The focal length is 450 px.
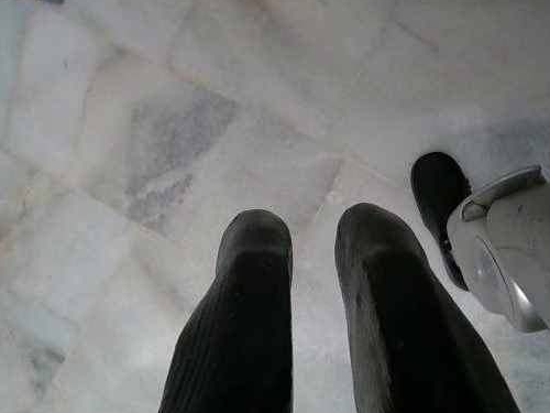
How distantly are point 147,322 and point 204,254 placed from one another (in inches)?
6.64

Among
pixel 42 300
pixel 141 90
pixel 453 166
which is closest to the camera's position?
pixel 453 166

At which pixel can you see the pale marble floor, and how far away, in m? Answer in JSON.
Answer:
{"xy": [95, 161], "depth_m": 0.778}

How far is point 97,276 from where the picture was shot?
809 millimetres

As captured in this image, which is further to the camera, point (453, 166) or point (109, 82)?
point (109, 82)

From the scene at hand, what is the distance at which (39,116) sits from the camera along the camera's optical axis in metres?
0.805

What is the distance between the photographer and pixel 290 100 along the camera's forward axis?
0.671m

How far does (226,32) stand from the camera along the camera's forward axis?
2.249 feet

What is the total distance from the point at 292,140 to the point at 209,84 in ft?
0.515

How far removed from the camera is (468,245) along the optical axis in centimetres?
34.1

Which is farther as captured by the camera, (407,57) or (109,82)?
(109,82)

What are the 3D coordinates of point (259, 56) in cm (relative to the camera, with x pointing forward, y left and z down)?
(67.6, 2.4, -22.3)

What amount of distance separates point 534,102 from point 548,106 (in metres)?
0.018

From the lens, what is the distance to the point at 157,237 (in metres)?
0.761

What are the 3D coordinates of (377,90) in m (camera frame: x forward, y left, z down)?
(0.638, -0.145, -0.163)

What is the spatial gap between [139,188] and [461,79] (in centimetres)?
52.1

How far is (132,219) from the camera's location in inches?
30.35

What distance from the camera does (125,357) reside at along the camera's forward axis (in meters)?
0.816
